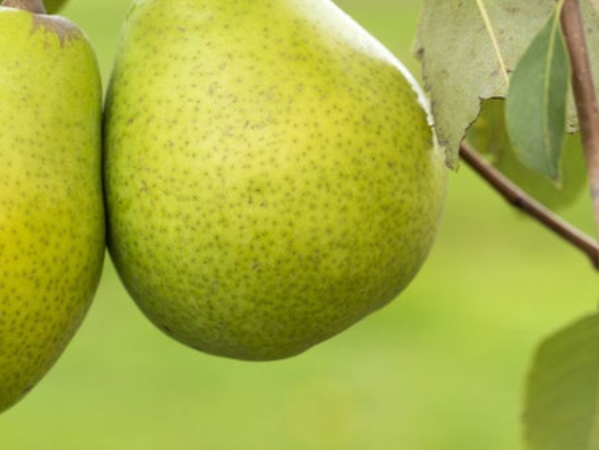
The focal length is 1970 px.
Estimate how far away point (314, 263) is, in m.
0.399
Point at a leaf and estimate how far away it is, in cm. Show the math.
Location: (539, 100)
Edge pixels: (535, 170), (556, 7)
Apparent size = sqrt((556 - 535)**2 + (170 - 7)**2) = 164 px
Actual size ~ 3.0 cm
Depth = focal length * actual size / apparent size = 1970 * 3.0 / 164 = 36.0 cm
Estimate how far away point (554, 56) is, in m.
0.358
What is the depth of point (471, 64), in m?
0.406
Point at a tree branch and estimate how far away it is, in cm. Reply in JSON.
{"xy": [530, 204], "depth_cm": 45.1}
